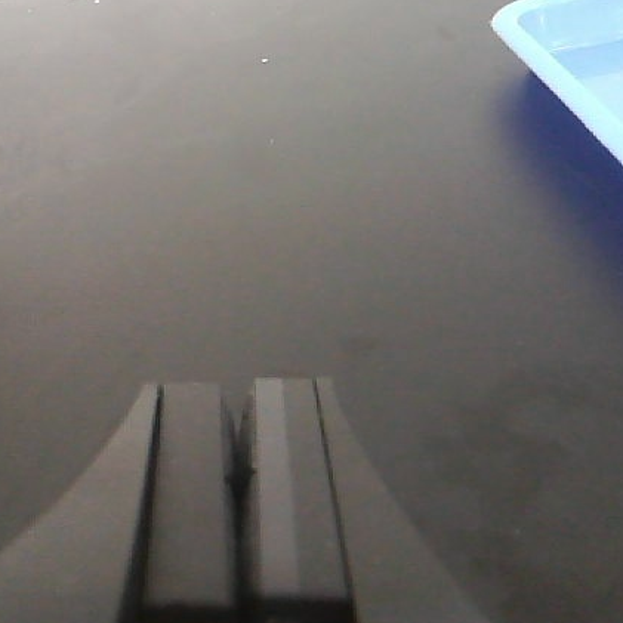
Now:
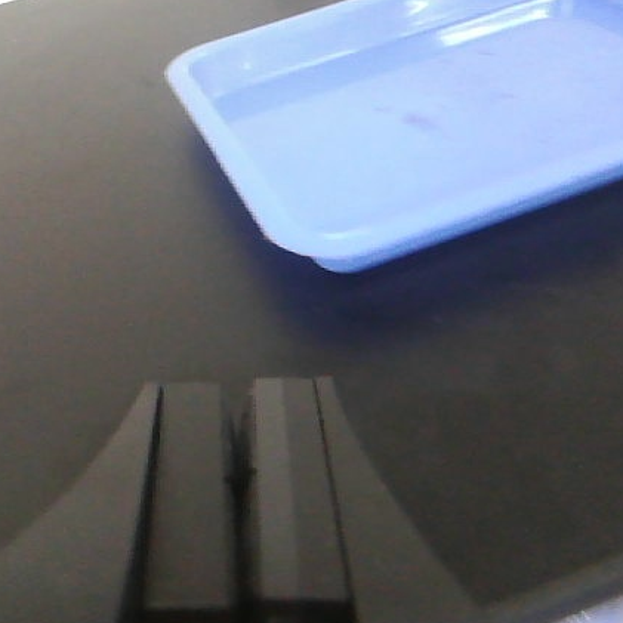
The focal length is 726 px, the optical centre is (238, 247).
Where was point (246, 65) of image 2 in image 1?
[576, 24]
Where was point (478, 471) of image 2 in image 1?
out of view
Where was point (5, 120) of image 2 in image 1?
[289, 62]
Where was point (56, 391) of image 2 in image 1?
[402, 354]
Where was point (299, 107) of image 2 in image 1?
out of view
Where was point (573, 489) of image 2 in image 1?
out of view
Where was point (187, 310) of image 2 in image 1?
[544, 289]
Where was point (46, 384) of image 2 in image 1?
[388, 343]
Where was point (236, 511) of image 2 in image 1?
on the gripper
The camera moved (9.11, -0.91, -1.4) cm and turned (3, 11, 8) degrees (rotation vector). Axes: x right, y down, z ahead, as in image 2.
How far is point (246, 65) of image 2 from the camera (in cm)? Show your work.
In image 1: (576, 24)
Lens distortion: small
Corrected for the turn = (576, 24) rotated by (-3, -11, -8) degrees = (387, 45)
Shift in x = 387 - 246 = 141 px
Pixels from centre = 387 - 238 = 149 px
Depth = (focal length * move right - pixels from centre * move ahead) / shift = (726 * 9.11 - 149 * (-1.4)) / 141 = (6613.86 - (-208.6)) / 141 = 6822.46 / 141 = 48.4 cm
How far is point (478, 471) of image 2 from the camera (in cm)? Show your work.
In image 1: out of view, so can't triangulate
Depth by eye: about 24.2 cm
